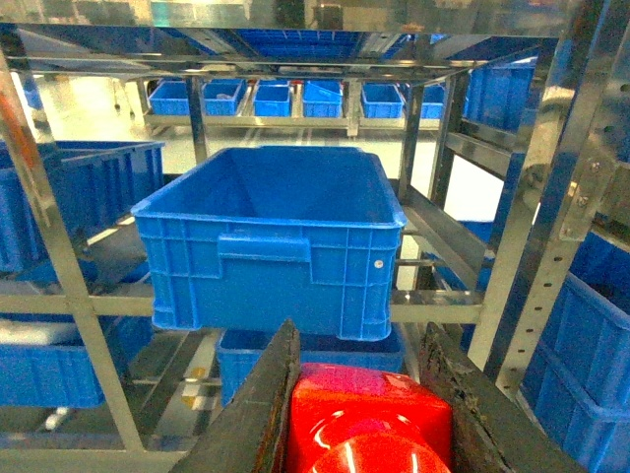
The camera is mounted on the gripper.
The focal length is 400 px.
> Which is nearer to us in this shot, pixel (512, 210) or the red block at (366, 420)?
red block at (366, 420)
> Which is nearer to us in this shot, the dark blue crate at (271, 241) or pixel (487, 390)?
pixel (487, 390)
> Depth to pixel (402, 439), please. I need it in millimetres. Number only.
67
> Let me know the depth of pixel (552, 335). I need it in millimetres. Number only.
782
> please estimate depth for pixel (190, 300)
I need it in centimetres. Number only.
50.1
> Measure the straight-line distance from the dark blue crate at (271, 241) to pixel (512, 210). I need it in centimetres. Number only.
32.9
